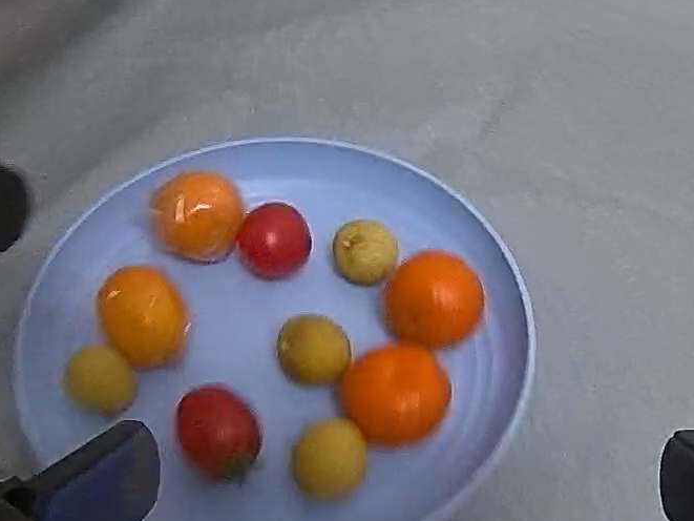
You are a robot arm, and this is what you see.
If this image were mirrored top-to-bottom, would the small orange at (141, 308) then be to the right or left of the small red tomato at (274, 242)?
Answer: left
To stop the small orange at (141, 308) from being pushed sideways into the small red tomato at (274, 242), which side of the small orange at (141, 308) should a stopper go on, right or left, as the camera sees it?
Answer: right
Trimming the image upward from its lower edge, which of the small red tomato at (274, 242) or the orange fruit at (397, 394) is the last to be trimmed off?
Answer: the small red tomato
